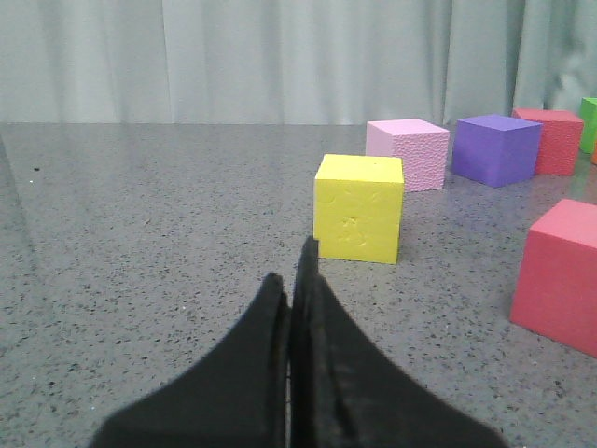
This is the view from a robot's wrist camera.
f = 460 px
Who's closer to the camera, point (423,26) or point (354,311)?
Going with point (354,311).

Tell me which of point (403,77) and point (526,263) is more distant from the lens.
Point (403,77), it's more distant.

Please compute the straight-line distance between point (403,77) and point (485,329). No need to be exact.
roughly 553mm

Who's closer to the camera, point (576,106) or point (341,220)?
Point (341,220) is the nearer one.

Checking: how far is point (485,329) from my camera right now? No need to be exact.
Close to 259mm.

